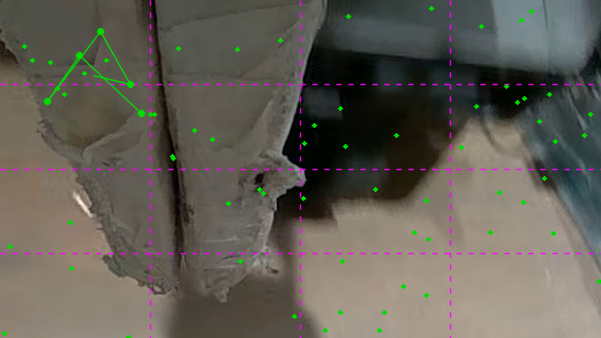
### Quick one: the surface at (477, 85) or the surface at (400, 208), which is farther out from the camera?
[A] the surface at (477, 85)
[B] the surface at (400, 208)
[B]

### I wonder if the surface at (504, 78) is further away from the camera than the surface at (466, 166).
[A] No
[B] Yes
[A]

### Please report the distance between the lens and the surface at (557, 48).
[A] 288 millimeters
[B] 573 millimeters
[B]

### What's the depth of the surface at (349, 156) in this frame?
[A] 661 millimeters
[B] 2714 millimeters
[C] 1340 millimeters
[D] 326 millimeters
[A]

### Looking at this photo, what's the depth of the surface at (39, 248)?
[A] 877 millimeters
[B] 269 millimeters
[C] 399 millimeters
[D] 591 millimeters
[D]

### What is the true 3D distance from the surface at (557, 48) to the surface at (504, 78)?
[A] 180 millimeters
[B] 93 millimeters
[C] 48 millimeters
[C]

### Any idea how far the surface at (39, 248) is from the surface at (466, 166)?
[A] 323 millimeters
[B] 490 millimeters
[B]

